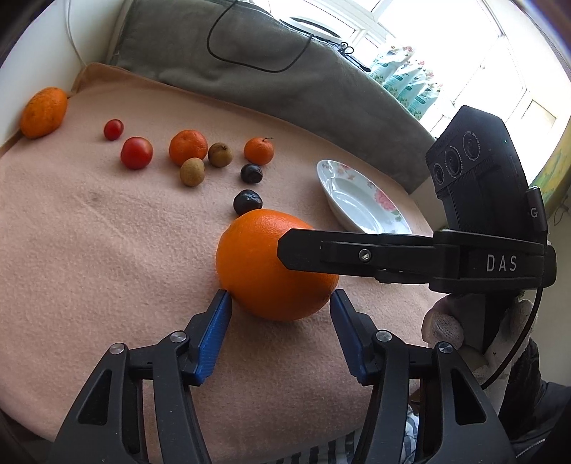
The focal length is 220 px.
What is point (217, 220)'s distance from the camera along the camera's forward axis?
17.4 cm

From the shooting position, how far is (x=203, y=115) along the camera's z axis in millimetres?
281

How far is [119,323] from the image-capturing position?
0.090 metres

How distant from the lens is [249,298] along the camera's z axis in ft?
0.368

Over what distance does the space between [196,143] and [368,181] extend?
279mm

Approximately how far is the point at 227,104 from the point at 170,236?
0.301 m

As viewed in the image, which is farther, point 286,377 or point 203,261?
point 203,261

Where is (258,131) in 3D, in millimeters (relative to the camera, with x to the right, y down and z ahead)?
(-38, -170, 324)

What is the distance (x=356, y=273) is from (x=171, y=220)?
0.443 ft

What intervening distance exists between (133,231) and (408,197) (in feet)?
2.030

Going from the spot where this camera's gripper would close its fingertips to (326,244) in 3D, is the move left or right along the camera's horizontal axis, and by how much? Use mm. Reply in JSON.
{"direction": "right", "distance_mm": 18}

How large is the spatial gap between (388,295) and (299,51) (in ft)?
1.293

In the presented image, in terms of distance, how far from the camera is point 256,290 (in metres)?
0.109

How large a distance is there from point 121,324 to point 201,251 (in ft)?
0.250

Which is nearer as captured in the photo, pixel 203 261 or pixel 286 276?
pixel 286 276

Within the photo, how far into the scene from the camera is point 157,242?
0.443ft

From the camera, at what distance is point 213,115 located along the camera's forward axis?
0.968 ft

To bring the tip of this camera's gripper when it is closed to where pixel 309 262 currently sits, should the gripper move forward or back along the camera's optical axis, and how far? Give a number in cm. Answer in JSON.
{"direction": "back", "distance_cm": 3.7}

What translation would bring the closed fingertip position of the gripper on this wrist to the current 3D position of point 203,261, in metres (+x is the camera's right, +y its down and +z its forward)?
(-0.053, -0.018, 0.014)

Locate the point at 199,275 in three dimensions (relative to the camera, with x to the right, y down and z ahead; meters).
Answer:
(-0.054, 0.025, 0.137)

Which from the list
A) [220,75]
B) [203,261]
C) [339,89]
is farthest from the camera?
[339,89]

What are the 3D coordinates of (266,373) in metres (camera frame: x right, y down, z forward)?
(-0.009, 0.081, 0.113)

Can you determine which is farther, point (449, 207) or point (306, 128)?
point (306, 128)

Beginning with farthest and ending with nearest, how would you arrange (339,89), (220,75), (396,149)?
(396,149) → (339,89) → (220,75)

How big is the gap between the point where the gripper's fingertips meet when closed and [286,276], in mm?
27

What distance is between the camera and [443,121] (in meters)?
1.098

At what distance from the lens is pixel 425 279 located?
0.062 m
